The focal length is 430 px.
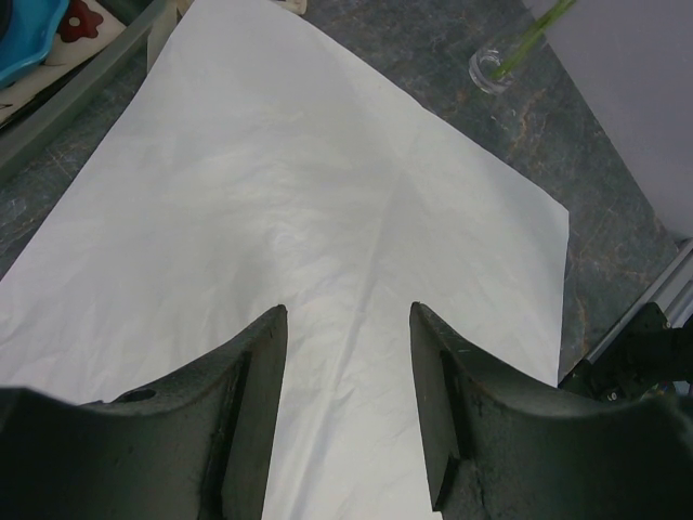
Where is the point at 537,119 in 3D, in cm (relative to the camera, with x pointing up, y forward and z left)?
(21.1, 62.7, -27.6)

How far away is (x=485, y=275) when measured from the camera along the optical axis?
490 millimetres

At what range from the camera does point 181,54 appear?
0.403 metres

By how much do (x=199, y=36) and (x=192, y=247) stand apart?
0.217 metres

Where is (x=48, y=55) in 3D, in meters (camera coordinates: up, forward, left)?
(0.162, 0.330, 0.240)

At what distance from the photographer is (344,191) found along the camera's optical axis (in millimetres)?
441

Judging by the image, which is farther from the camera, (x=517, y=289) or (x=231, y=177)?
(x=517, y=289)

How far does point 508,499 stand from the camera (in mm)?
64

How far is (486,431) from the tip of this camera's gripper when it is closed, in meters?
0.087

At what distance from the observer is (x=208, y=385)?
8.0 centimetres

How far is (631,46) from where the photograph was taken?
0.652 meters

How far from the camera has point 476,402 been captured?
0.072 metres

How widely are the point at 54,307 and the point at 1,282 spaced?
0.038m

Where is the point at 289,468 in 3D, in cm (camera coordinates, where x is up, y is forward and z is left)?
(-16.7, 34.0, 5.1)

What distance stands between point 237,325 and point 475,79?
47.1 centimetres

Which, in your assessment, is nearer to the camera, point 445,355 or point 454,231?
point 445,355

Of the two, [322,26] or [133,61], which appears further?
[322,26]

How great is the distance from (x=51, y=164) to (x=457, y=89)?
475 millimetres

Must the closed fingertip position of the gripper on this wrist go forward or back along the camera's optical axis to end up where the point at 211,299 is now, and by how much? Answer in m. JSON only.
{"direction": "forward", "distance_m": 0.205}

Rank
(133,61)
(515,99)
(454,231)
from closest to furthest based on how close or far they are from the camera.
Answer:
1. (133,61)
2. (454,231)
3. (515,99)

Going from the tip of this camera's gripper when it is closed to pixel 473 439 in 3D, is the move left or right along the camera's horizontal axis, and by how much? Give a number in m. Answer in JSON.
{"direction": "right", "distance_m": 0.023}

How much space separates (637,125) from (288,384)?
69.7cm

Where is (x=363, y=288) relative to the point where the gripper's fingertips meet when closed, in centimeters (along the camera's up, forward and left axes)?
(-0.8, 26.8, -1.2)

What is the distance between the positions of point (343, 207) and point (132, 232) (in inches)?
7.72

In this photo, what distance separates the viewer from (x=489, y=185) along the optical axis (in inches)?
21.19

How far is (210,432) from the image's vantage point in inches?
2.70

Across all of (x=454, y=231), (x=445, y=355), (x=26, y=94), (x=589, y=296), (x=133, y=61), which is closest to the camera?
(x=445, y=355)
